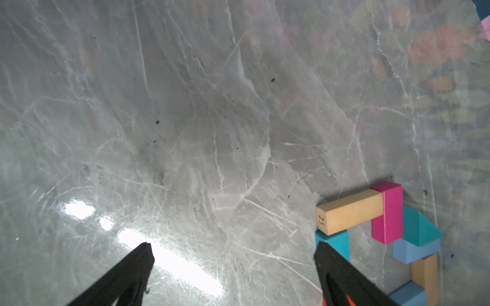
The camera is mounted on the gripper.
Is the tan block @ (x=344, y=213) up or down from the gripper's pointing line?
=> down
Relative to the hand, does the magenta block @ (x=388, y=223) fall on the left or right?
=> right
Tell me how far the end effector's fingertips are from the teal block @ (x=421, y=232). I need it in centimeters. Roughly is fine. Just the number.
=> 22
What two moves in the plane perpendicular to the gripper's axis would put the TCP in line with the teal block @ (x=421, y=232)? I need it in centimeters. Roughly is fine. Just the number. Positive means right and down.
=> [20, 7]
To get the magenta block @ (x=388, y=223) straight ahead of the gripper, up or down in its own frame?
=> down
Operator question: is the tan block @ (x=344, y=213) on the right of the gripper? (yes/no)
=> Yes
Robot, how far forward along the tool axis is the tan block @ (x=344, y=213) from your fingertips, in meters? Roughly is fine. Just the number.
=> 0.07
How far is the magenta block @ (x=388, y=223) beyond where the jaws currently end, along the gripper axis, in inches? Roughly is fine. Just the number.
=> 3
